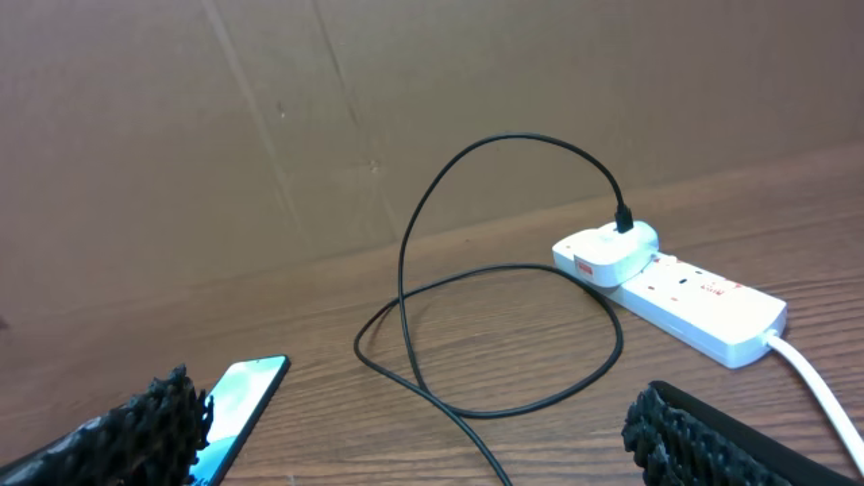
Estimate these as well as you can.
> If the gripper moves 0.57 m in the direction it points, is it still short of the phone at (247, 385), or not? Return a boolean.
false
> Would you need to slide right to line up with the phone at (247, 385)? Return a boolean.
false
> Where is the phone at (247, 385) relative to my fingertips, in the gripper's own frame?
left: 0.180 m, down: 0.238 m, forward: 0.261 m
